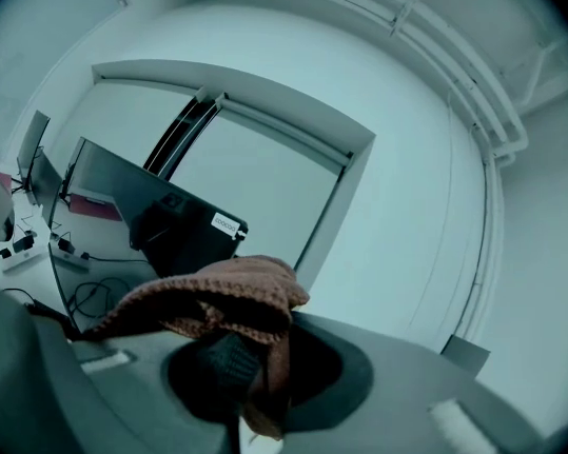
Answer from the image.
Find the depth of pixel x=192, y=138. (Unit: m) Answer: Maybe 0.667 meters.
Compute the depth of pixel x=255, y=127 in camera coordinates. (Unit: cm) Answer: Approximately 69.9 centimeters.
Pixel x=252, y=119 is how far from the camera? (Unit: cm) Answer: Its depth is about 70.1 centimeters.
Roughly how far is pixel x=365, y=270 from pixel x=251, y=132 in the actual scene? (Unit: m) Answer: It's about 0.763 meters.
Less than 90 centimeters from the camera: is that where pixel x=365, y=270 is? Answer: yes
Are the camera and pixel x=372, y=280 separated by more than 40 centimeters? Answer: yes
